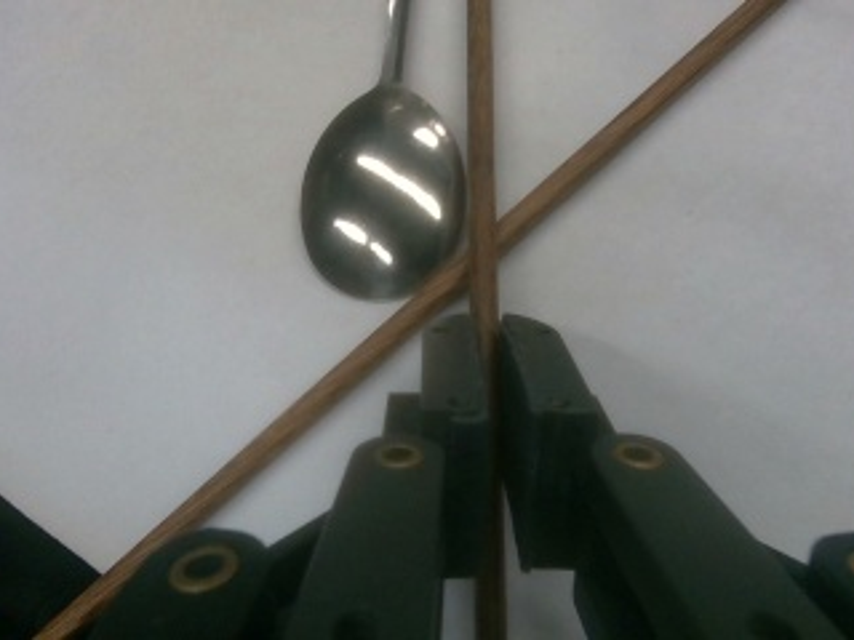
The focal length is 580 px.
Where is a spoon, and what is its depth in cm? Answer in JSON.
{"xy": [382, 188], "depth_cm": 13.2}
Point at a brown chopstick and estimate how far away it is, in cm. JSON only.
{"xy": [636, 116], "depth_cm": 13.6}
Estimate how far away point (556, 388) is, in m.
0.075
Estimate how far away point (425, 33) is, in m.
0.155
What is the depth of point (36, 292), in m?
0.133
